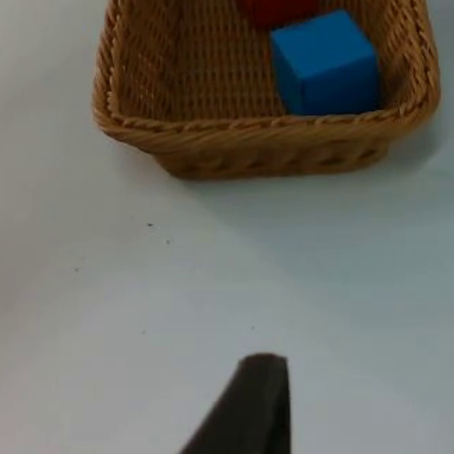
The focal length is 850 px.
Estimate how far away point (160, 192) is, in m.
0.509
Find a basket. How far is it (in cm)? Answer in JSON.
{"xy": [127, 45], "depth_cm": 51.0}
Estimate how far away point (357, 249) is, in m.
0.481
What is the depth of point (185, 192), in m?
0.509
